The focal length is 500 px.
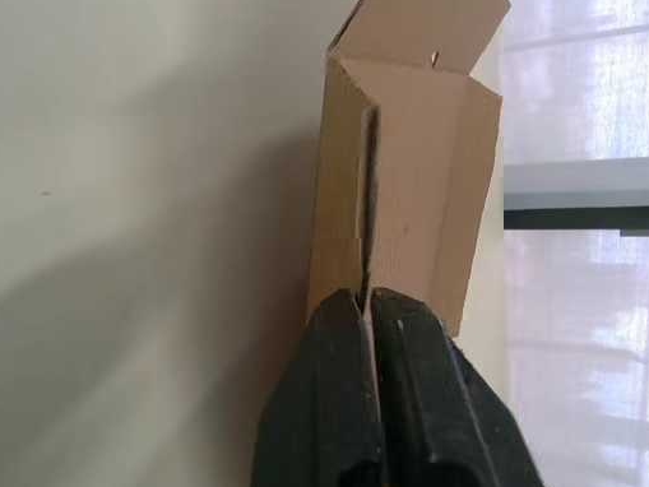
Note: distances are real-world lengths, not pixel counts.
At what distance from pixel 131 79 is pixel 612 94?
874 millimetres

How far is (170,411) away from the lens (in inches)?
5.11

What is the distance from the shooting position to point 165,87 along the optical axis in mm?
131

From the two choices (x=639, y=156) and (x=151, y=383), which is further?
(x=639, y=156)

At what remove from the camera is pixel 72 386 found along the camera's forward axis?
10.4 centimetres

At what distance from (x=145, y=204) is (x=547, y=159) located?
865 millimetres

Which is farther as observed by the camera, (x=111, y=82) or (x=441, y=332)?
(x=111, y=82)

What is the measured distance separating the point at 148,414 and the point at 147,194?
0.055 meters

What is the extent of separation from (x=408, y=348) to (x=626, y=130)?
2.953ft

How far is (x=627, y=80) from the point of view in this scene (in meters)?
0.794

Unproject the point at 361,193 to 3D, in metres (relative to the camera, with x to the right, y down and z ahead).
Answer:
(0.006, -0.008, 0.083)

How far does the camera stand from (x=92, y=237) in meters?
0.110

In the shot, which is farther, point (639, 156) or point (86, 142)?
point (639, 156)

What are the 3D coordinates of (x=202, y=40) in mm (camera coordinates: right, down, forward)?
(-35, -57, 143)

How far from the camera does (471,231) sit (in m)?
0.266

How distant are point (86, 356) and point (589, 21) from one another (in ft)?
2.986

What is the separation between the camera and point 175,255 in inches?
5.20

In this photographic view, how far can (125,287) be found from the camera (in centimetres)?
11.7

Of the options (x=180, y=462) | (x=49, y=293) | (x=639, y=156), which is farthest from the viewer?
(x=639, y=156)

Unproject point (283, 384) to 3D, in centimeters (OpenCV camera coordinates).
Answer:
(-0.5, 1.9, 6.7)

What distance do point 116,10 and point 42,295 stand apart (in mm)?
68

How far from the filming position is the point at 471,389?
6.6 centimetres

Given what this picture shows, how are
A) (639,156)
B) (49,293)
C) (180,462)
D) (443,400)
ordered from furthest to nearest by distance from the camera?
(639,156)
(180,462)
(49,293)
(443,400)
